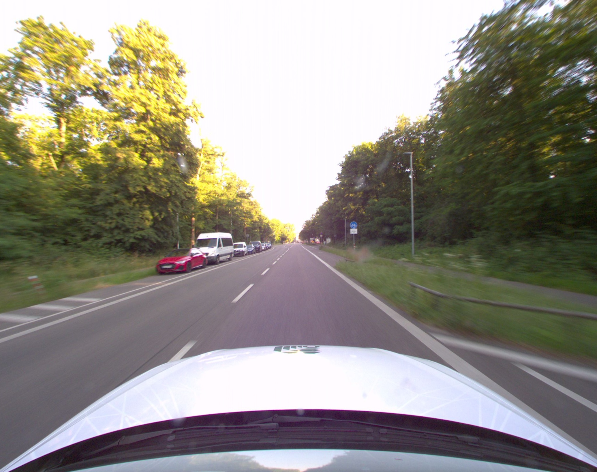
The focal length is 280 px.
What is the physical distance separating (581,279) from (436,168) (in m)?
9.20

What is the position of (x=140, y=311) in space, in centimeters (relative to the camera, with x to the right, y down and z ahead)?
(-359, 169, 627)

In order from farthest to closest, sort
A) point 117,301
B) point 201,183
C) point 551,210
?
point 201,183, point 551,210, point 117,301

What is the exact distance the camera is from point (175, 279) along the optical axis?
1221 centimetres

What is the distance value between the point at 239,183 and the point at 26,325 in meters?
56.7

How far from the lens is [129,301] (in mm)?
7601

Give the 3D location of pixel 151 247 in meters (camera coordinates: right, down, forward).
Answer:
(-13.91, 1.09, 26.18)

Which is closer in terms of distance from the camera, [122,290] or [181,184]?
[122,290]

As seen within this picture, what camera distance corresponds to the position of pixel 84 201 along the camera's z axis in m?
21.8

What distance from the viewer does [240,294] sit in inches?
304

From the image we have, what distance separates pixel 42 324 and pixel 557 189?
16849 millimetres

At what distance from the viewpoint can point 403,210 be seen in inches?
1162

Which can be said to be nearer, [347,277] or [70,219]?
[347,277]

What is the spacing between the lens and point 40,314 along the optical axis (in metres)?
6.49

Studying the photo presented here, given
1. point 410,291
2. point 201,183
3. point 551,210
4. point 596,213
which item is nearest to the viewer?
point 410,291

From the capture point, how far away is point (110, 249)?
19.5 metres

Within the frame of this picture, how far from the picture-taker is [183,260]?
51.9 ft

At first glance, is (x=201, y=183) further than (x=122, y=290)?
Yes

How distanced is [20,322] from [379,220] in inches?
1209

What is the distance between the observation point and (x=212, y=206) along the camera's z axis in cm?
4686

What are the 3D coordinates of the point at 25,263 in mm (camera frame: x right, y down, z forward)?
(-13131, 1325, 13149)

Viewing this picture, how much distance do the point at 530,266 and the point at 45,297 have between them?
17918mm

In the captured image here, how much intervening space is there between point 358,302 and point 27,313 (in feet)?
26.5
